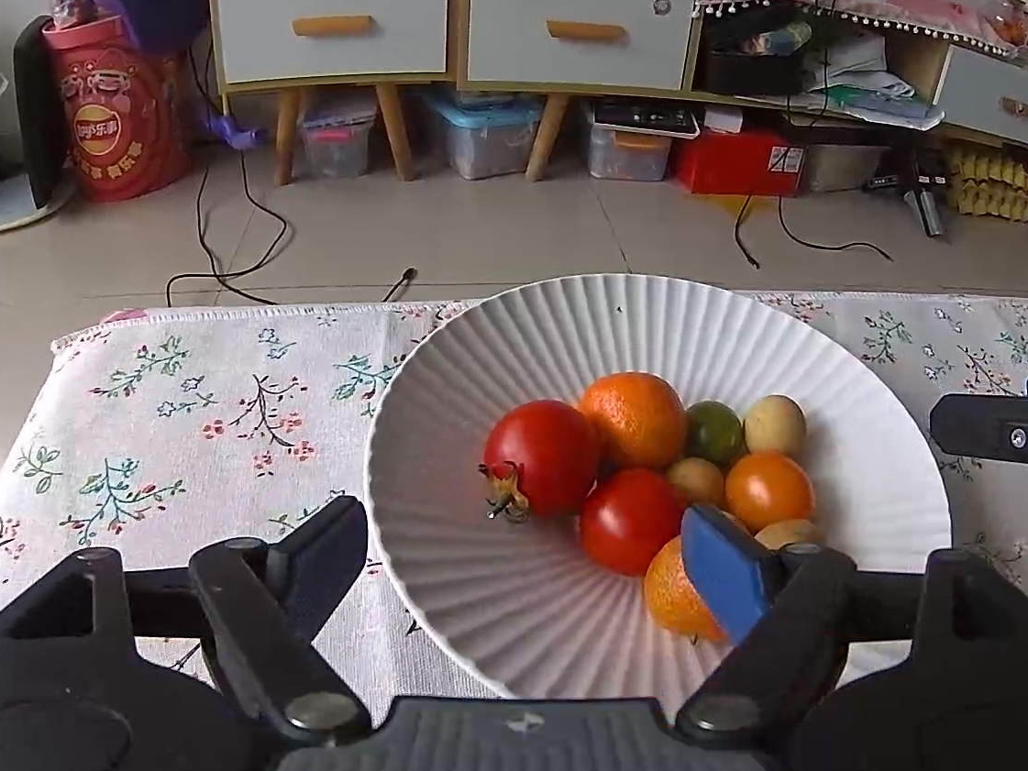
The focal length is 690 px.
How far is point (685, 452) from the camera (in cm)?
24.4
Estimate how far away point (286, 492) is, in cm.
24.6
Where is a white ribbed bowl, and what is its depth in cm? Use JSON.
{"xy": [516, 607], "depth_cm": 19.0}
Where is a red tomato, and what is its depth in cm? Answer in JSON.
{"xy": [634, 512], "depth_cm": 20.7}
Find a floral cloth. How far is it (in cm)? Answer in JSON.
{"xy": [170, 433], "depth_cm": 26.4}
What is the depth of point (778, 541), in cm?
19.5
